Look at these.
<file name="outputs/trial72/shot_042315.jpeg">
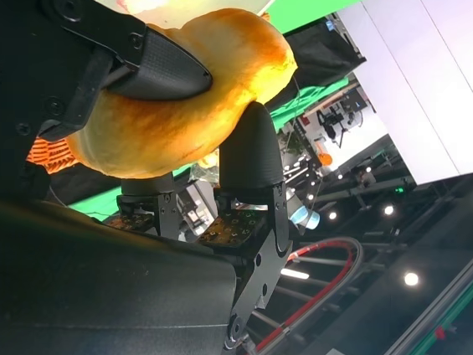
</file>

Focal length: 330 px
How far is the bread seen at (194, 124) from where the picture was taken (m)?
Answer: Approximately 0.10 metres.
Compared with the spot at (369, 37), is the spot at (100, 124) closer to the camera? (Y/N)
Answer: Y.
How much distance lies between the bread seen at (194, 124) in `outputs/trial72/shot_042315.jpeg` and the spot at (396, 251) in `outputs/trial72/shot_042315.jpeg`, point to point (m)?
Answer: Approximately 4.89 metres.
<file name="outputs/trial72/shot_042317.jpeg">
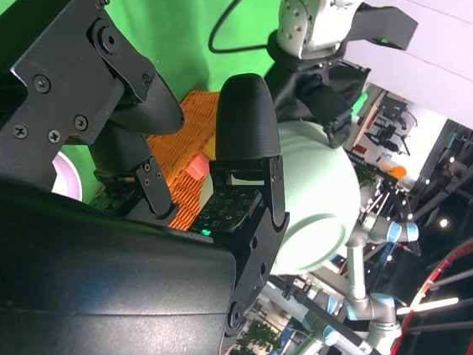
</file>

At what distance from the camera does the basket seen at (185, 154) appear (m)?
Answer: 0.39 metres or so.
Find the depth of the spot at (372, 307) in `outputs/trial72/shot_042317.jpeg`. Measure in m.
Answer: Looks like 1.60 metres.
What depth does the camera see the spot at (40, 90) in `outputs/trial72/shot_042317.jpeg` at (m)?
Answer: About 0.06 metres.
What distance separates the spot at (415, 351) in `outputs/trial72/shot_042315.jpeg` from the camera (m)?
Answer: Close to 2.47 metres.
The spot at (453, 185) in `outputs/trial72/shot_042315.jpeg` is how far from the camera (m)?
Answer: About 4.86 metres.
